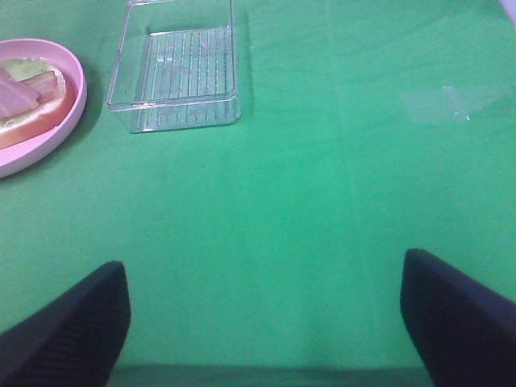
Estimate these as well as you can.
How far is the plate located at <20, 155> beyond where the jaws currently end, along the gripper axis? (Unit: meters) Close to 0.284 meters.
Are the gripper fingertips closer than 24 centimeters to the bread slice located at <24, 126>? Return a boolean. False
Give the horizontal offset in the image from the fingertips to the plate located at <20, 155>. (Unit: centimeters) 22.7 centimeters left, approximately.
